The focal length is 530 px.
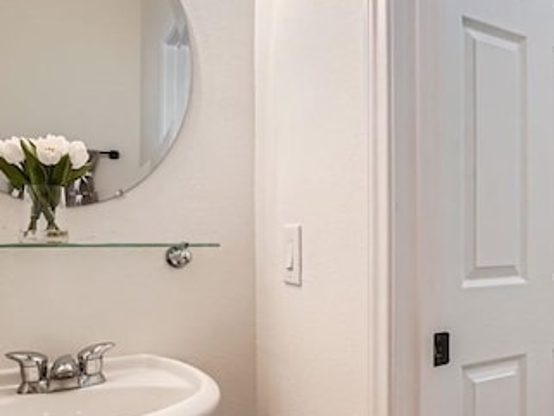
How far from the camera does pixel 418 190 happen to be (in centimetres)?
101

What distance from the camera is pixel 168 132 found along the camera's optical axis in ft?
4.83

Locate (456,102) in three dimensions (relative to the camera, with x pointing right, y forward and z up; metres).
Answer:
(0.39, 1.10, 0.23)

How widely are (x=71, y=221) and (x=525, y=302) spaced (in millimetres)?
1112

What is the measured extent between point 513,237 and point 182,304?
2.85ft

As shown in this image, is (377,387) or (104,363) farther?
(104,363)

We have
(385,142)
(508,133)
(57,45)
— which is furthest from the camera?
(57,45)

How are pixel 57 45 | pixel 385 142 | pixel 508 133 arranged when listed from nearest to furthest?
pixel 385 142
pixel 508 133
pixel 57 45

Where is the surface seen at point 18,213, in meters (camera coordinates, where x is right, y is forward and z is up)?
(-0.58, 1.33, -0.01)

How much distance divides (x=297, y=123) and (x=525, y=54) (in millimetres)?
574

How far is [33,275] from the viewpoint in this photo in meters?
1.35

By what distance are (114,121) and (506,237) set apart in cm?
101

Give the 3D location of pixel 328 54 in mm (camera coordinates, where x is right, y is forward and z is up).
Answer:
(118, 1167, 336)

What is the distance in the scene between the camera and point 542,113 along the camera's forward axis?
124 cm

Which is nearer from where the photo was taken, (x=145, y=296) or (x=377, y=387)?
(x=377, y=387)

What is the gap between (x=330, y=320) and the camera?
1.15 m

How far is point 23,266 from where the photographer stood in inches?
52.6

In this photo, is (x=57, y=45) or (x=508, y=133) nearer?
(x=508, y=133)

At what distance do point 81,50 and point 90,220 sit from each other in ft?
1.38

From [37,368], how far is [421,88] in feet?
3.33

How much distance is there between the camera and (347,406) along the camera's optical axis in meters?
1.09

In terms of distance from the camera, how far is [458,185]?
3.61 ft

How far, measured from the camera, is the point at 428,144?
3.38 ft
